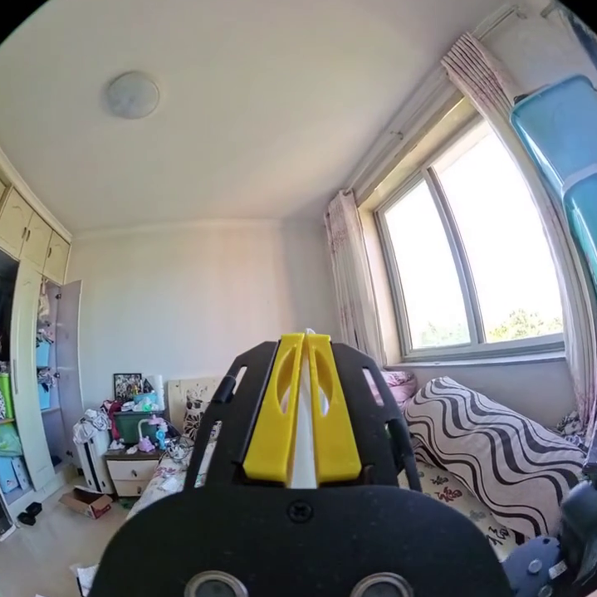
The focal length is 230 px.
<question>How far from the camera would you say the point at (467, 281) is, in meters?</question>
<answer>1.943 meters</answer>
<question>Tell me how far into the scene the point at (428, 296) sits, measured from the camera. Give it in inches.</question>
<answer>98.0 inches</answer>
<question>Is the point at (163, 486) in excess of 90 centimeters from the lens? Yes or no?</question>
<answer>Yes</answer>
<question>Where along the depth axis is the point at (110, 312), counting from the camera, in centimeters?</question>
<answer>298.2 centimeters</answer>
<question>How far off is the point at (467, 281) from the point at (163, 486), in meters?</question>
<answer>3.477 meters</answer>
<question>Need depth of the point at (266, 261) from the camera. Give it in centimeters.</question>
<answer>374.5 centimeters</answer>
